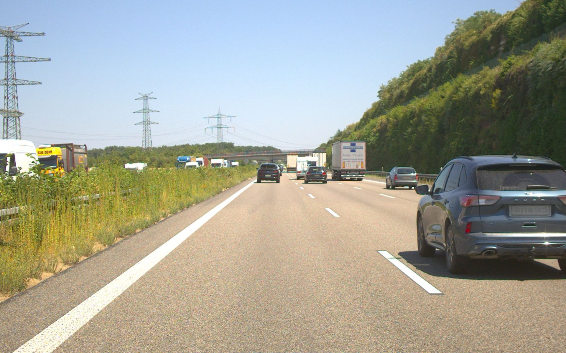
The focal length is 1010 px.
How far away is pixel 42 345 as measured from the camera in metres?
8.43

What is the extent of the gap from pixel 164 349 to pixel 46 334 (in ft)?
4.17

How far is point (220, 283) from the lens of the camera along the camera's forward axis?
12.8 m

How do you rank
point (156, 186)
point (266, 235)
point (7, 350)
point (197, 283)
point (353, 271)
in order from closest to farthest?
1. point (7, 350)
2. point (197, 283)
3. point (353, 271)
4. point (266, 235)
5. point (156, 186)

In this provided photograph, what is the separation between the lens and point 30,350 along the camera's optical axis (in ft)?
26.8

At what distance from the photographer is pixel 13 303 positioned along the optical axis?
1104 centimetres

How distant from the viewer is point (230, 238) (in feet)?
68.5

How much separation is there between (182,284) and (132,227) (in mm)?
8447

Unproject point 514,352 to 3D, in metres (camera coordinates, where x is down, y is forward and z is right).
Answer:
(1.46, 8.27, 1.91)

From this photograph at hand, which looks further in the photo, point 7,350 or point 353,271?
point 353,271

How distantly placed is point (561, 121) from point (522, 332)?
5185 centimetres

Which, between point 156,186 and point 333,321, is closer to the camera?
point 333,321

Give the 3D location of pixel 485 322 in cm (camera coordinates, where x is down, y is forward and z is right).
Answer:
(145, 984, 199)

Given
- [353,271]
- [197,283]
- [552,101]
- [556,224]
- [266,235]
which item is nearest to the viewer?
[556,224]

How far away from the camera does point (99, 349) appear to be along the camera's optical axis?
8.26 metres

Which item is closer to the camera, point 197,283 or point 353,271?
point 197,283

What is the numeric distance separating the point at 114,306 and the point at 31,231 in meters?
5.04

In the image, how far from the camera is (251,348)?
8.44 meters

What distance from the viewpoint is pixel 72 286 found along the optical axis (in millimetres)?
12456

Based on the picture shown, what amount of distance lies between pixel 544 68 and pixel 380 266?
52181 mm

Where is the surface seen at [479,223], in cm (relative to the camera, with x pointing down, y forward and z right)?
(61, 1231, 242)

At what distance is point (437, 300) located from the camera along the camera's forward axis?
11395 millimetres

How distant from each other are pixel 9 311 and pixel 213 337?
2.62m
